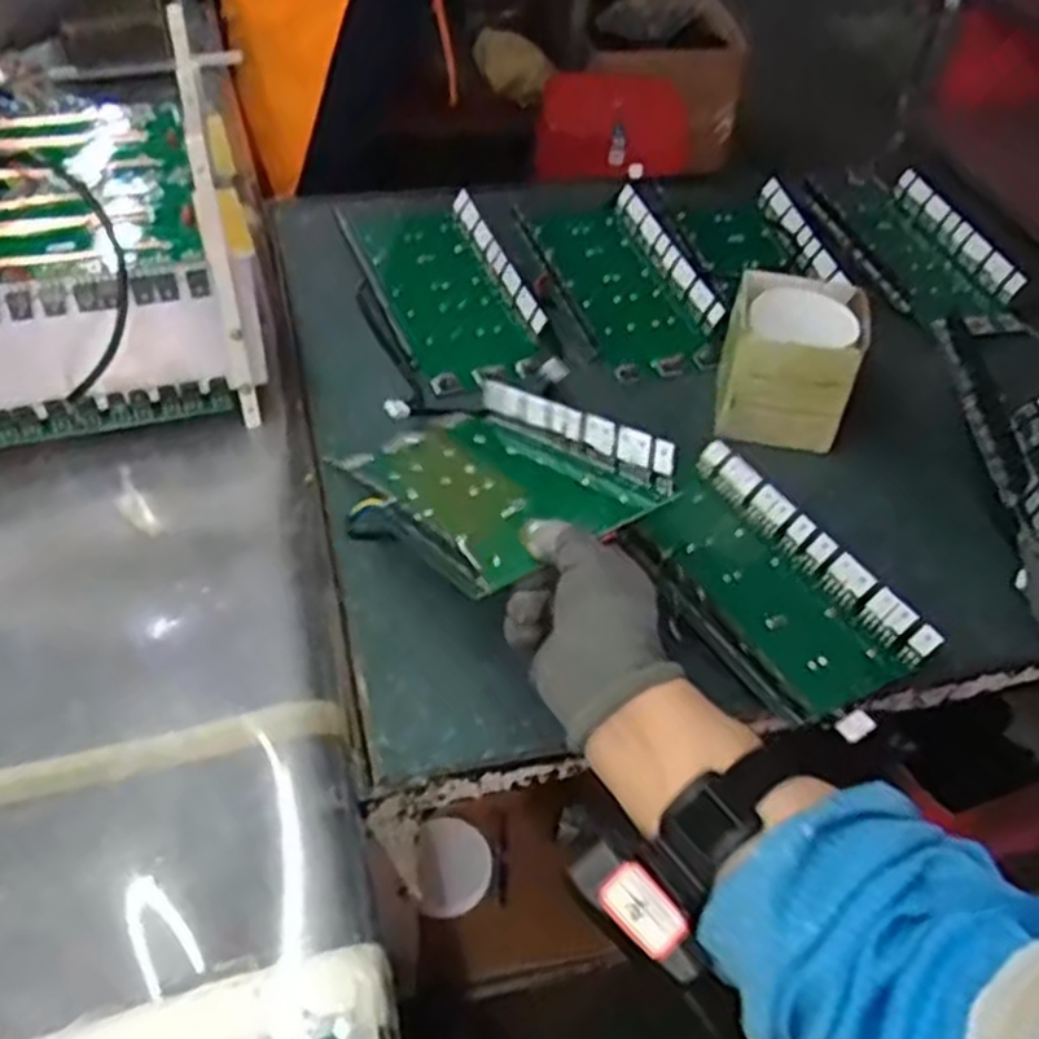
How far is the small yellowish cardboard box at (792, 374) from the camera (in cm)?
88.6
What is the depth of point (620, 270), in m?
1.02
